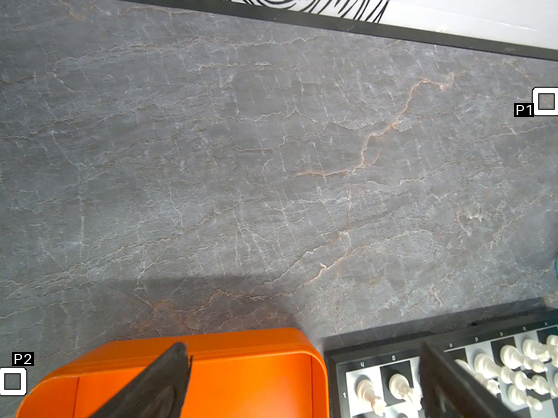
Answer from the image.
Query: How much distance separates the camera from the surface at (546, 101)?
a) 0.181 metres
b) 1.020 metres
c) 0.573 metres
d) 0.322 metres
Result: d
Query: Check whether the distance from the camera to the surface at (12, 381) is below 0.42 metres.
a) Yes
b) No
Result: a
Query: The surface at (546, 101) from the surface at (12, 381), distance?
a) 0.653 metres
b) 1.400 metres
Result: a
